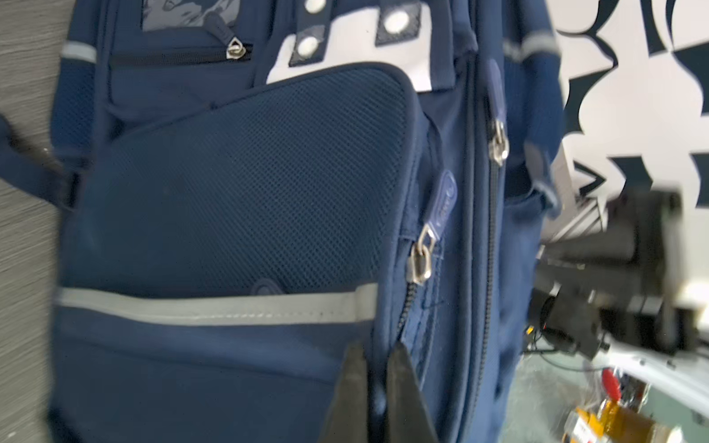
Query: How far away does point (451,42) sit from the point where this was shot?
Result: about 4.8 inches
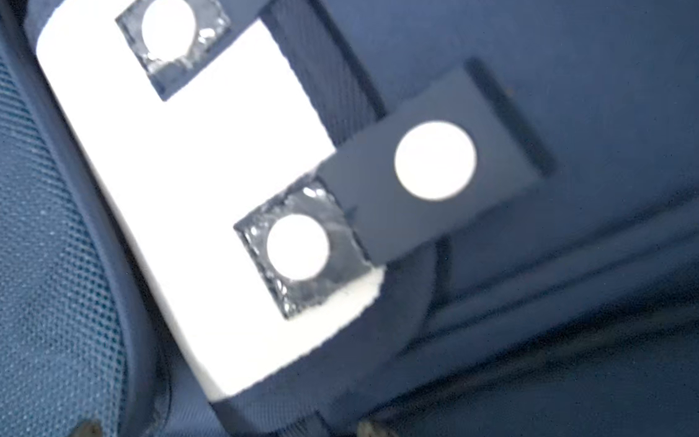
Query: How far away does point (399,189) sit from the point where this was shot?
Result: about 3.7 inches
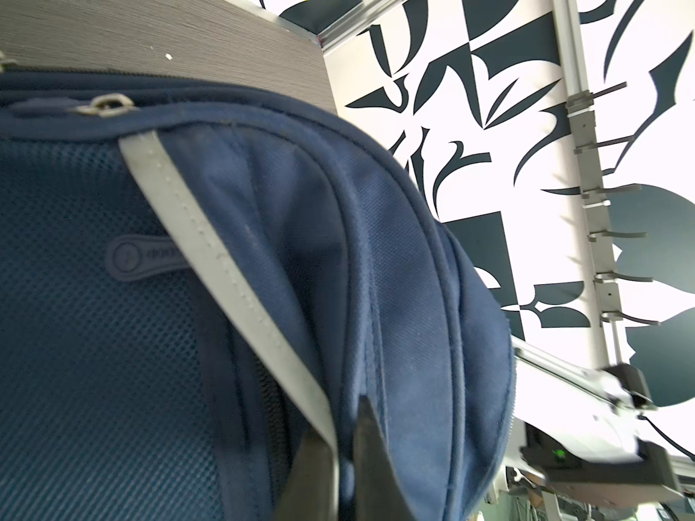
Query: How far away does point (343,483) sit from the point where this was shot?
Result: about 2.9 inches
